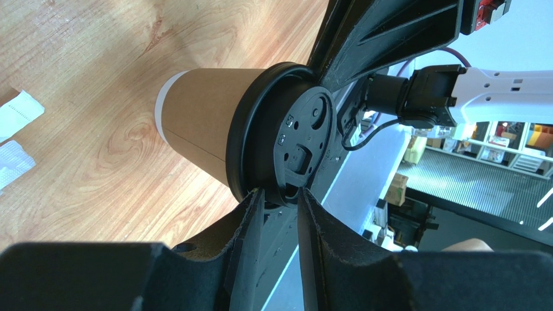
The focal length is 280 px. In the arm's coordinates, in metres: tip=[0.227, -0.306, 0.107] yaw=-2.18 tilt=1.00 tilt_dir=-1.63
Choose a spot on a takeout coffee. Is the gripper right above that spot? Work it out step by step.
Takeout coffee: pixel (201, 139)
Spot straight below the gripper: (279, 193)
Error right in the image ≈ -0.011 m
Error up in the image ≈ 0.023 m
Image right, in the arm's axes = (cos(yaw), sin(yaw)) = (cos(-2.18), sin(-2.18)) = (-0.572, -0.820)
Image up, in the arm's axes = (-sin(yaw), cos(yaw)) = (0.820, -0.572)
Move = error right * image right + error up * image up = -0.011 * (-0.572, -0.820) + 0.023 * (0.820, -0.572) = (0.025, -0.004) m
New position = tip + move = (0.227, -0.306) + (0.025, -0.004) = (0.252, -0.310) m
Distance to move = sqrt(0.025^2 + (-0.004)^2) = 0.025 m
Lined up (within 0.02 m)? 0.025 >= 0.02, so no
